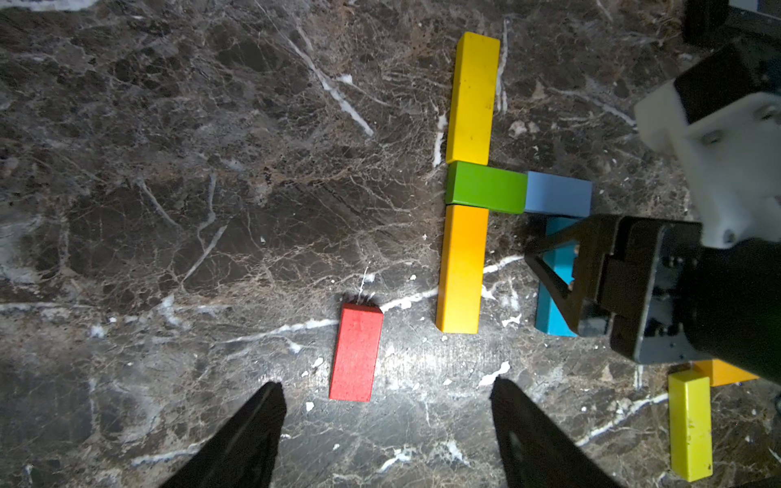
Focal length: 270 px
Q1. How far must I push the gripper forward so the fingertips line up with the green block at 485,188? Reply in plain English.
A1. Still 0.139 m.

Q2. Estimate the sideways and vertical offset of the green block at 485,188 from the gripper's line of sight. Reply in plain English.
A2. Correction is 0.077 m right and 0.025 m up.

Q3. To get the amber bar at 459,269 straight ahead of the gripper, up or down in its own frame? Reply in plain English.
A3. In the gripper's own frame, the vertical direction toward the amber bar at 459,269 is down.

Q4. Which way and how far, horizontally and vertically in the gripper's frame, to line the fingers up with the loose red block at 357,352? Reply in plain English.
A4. To line the gripper up with the loose red block at 357,352 in its own frame, it should move 0.019 m left and 0.069 m down.

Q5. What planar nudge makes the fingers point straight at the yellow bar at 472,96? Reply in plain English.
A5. Move 0.067 m right and 0.083 m up to align with the yellow bar at 472,96.

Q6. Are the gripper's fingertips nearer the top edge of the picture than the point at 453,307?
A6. No.

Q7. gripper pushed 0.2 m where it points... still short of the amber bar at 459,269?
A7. No

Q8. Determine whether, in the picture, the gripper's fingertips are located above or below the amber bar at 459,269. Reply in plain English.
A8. The gripper's fingertips appear below the amber bar at 459,269 in the picture.

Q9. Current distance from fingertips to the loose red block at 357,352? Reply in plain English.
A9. Around 0.104 m, I'd say.

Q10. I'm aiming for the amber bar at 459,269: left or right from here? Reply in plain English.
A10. Right for the amber bar at 459,269.

